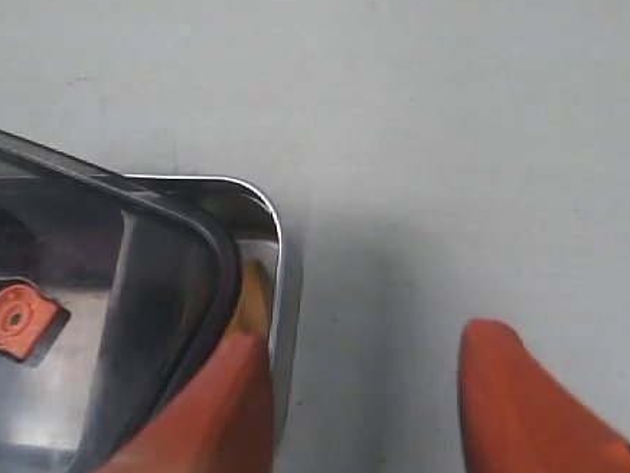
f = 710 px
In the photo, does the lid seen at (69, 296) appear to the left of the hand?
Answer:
Yes
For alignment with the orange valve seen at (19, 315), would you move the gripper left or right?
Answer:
Left
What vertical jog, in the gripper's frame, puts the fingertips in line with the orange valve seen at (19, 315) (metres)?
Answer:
Down: 0.095 m
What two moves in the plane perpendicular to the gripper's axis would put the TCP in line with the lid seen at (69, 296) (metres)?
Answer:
Left: 0.133 m, down: 0.086 m
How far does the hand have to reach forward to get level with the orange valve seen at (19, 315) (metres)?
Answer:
~0.190 m
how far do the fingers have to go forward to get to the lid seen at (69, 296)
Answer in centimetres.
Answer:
~19.0 cm
